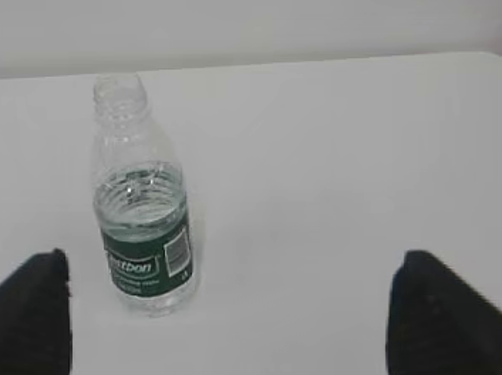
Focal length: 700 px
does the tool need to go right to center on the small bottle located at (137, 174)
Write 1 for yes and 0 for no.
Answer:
0
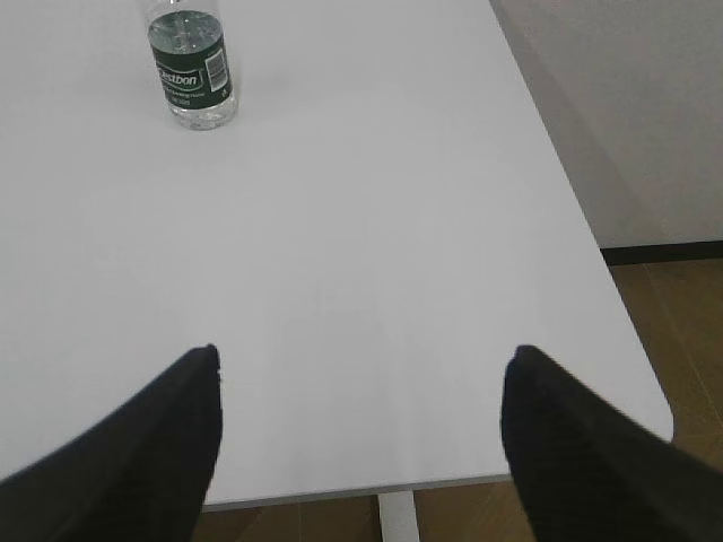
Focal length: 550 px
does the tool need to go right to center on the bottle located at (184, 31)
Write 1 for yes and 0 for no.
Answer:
0
